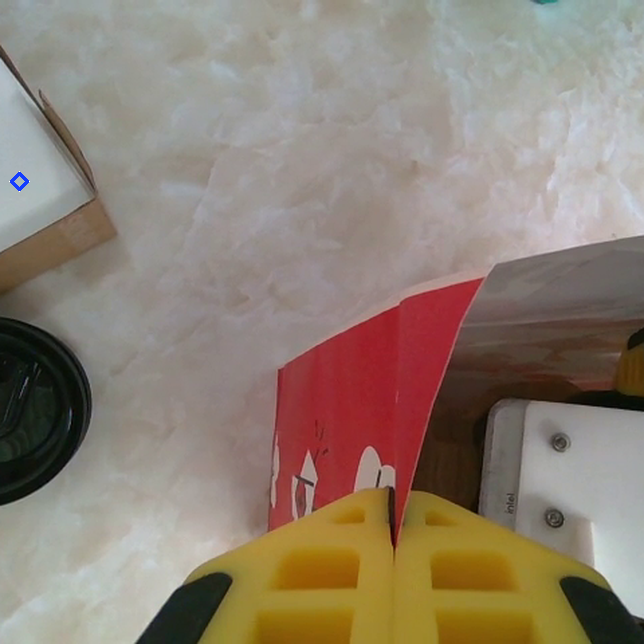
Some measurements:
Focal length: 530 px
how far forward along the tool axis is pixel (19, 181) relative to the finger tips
Around 187 mm
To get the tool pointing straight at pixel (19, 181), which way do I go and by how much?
183 mm to the left; 24 mm up
